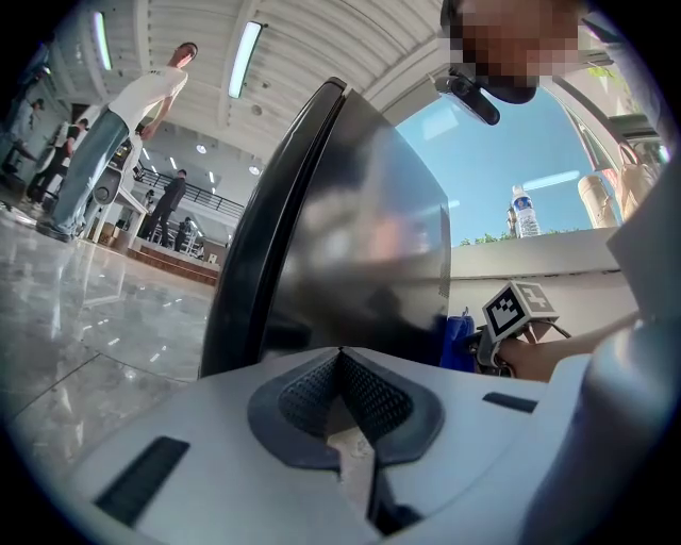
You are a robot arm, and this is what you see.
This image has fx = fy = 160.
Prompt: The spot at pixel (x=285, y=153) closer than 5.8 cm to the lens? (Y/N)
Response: N

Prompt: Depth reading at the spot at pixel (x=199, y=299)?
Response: 74 cm

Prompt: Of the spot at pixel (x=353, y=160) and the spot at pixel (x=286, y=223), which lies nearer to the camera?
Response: the spot at pixel (x=286, y=223)

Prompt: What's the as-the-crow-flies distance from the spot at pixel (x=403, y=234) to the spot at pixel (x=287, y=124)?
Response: 351 cm

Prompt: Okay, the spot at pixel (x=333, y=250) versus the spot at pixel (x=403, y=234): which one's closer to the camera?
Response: the spot at pixel (x=333, y=250)

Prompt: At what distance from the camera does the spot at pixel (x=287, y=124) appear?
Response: 227 cm

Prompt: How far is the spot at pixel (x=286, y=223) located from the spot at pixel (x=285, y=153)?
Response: 7 cm

